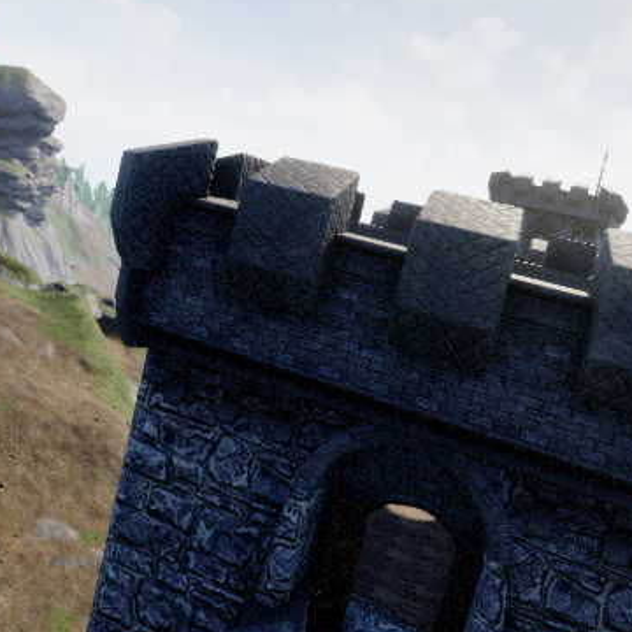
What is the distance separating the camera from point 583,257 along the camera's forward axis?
53.8ft

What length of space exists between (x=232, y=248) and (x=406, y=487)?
517 cm

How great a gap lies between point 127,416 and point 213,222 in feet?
104

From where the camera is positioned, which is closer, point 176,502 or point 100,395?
point 176,502

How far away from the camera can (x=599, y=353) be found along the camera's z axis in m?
6.85

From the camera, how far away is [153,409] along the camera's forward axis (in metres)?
10.2

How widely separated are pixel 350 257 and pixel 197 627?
271 inches

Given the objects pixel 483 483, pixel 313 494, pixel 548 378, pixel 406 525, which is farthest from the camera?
pixel 406 525

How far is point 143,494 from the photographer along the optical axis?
34.2ft

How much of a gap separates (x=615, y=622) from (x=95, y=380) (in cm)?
3688

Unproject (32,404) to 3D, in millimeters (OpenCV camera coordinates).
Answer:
(-15806, 4712, 33427)

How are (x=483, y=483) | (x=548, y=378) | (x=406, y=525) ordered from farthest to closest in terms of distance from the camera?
1. (x=406, y=525)
2. (x=483, y=483)
3. (x=548, y=378)

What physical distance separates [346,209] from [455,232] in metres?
1.97

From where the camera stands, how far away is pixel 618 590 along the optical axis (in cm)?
810

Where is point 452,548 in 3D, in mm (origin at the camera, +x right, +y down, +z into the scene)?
(3337, 5509, 14283)

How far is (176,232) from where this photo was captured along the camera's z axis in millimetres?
9072

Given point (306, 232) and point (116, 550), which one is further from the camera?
point (116, 550)

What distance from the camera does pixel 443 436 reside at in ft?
27.0

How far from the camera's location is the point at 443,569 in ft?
43.9

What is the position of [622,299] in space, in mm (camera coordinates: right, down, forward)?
(3743, -223, 6679)

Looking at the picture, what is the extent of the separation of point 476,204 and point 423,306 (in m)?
1.81

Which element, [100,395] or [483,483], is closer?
[483,483]

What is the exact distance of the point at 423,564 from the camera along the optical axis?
1343 cm
